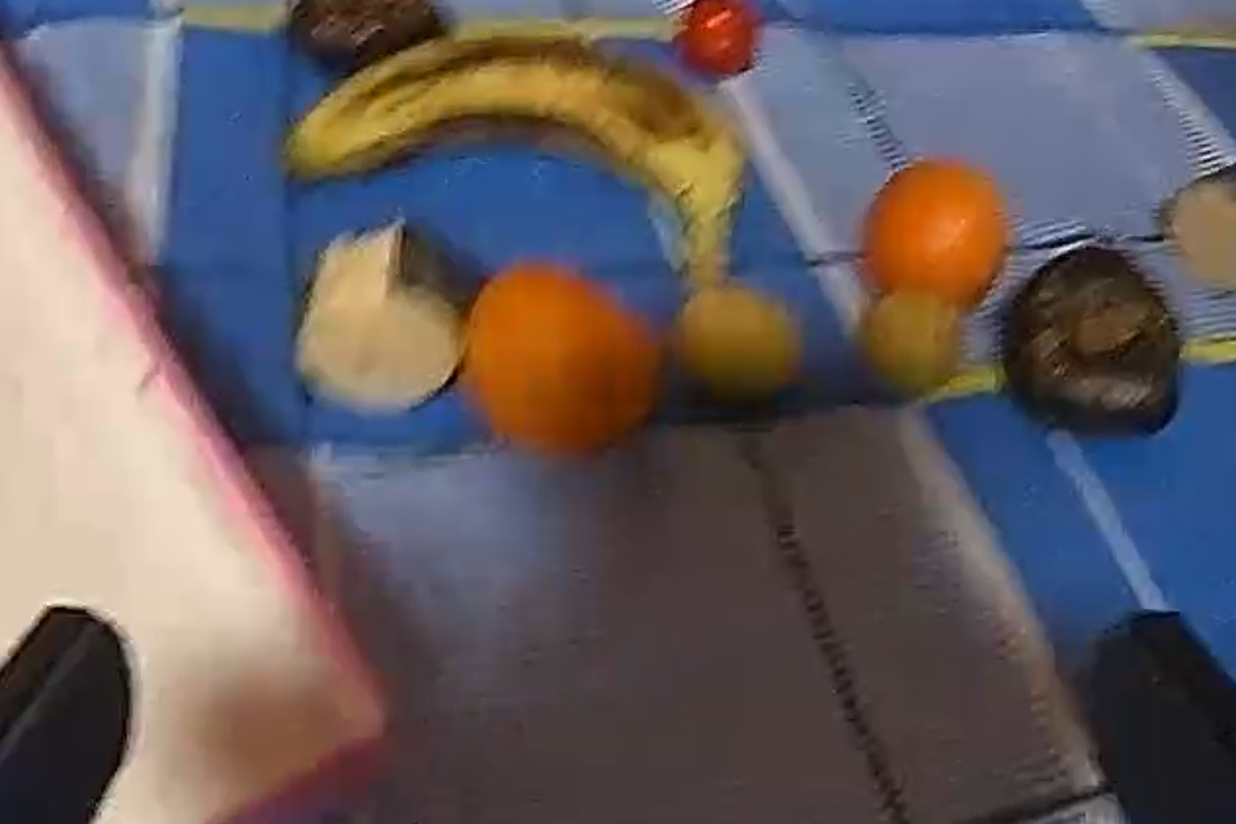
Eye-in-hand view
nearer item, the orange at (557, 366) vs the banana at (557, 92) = orange
